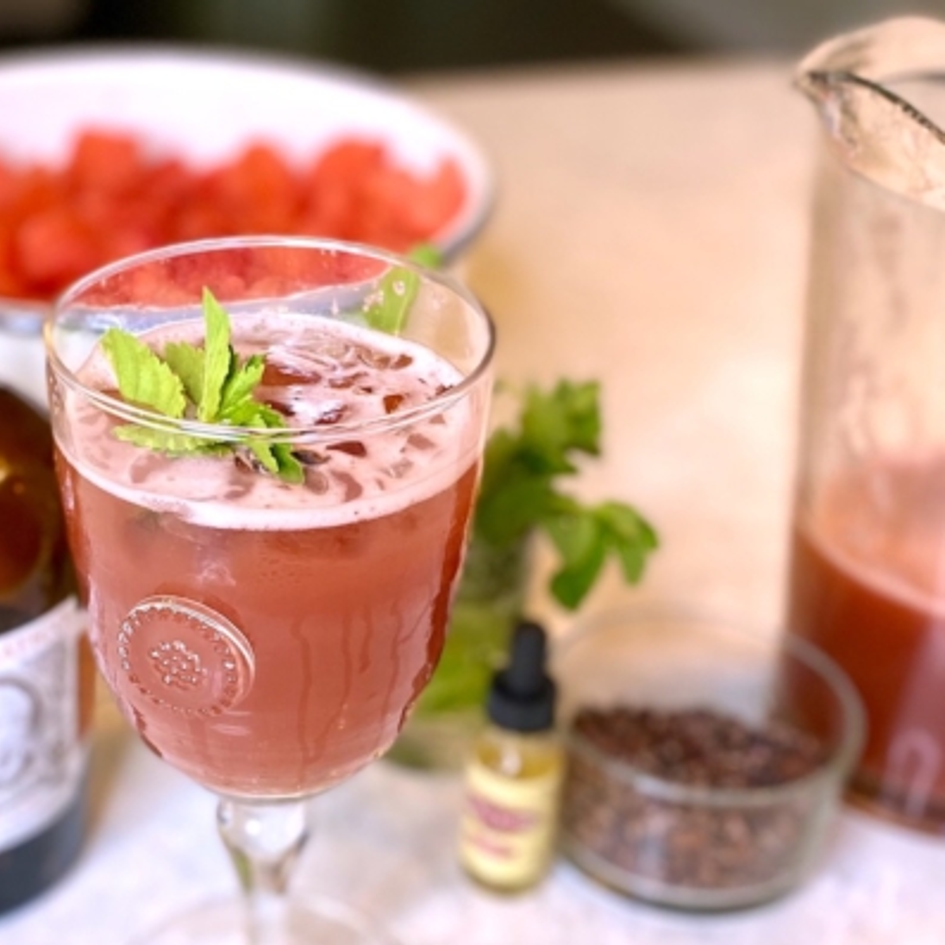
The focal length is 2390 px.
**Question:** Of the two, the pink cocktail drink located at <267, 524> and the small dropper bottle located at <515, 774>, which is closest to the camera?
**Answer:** the pink cocktail drink

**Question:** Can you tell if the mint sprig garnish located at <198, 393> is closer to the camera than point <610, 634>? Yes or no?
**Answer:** yes

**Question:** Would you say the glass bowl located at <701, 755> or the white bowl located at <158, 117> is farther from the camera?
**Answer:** the white bowl

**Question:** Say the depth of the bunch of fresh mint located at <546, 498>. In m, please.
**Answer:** 0.645 m

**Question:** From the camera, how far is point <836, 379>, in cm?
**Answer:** 68.1 cm

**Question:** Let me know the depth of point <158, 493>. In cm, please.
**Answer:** 52.1 cm

